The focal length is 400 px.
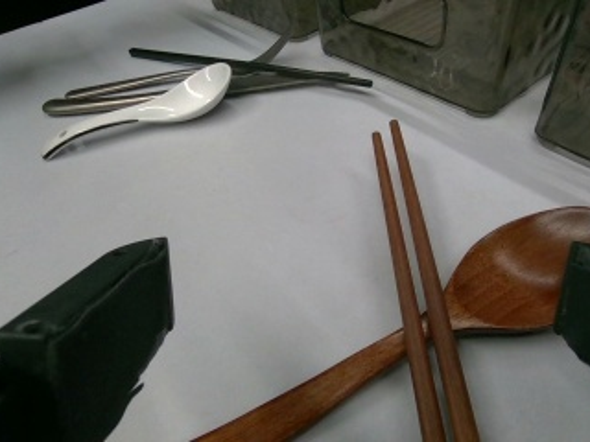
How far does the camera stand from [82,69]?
370 mm

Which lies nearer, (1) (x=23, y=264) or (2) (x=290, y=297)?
(2) (x=290, y=297)

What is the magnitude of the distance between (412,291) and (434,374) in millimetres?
28

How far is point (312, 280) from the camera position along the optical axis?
0.167 metres

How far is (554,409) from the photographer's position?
117 mm

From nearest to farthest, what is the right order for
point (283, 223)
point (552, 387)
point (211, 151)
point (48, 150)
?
point (552, 387) → point (283, 223) → point (211, 151) → point (48, 150)

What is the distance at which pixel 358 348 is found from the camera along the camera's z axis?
14.3 cm

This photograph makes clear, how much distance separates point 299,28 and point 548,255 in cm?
26.5

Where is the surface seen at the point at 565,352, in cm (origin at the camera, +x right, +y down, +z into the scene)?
(9.1, 4.4, 12.8)

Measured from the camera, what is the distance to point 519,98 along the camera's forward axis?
0.733ft

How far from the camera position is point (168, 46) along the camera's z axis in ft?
1.214

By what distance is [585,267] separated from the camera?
0.072m

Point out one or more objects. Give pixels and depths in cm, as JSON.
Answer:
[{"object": "brown wooden spoon", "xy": [524, 267], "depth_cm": 13.8}]

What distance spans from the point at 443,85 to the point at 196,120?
0.159 metres

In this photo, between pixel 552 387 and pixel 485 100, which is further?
pixel 485 100

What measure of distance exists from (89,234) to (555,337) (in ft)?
0.708

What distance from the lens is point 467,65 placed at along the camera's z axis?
0.207 metres

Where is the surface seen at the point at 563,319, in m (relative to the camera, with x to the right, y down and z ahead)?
(0.055, 0.020, 0.078)
